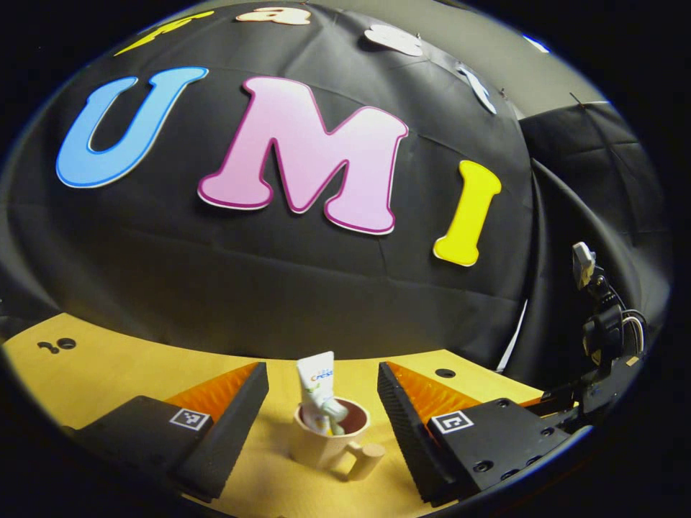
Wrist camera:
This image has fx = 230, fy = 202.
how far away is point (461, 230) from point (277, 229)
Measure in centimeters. 43.5
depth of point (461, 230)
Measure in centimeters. 52.5
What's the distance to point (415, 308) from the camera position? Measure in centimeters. 50.9
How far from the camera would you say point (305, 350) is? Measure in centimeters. 43.9
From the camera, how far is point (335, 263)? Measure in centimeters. 41.4
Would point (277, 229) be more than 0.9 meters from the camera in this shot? no
